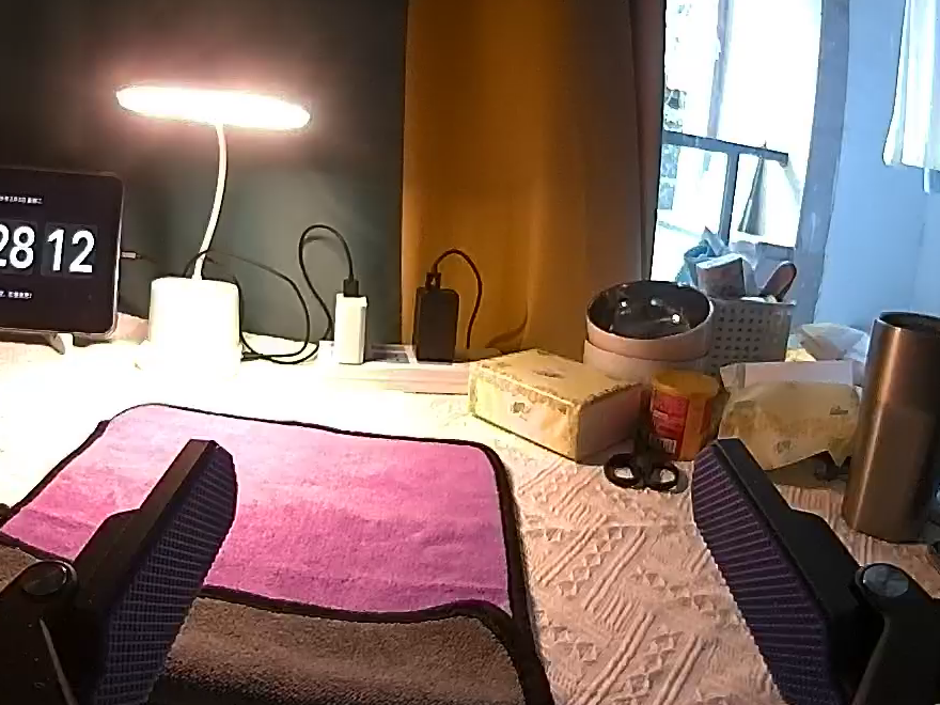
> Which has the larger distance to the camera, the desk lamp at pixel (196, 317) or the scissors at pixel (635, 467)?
the desk lamp
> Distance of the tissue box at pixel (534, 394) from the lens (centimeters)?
51.3 centimeters
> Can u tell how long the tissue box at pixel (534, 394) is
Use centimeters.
14.9 centimeters
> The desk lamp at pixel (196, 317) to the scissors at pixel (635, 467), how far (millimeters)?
424 millimeters
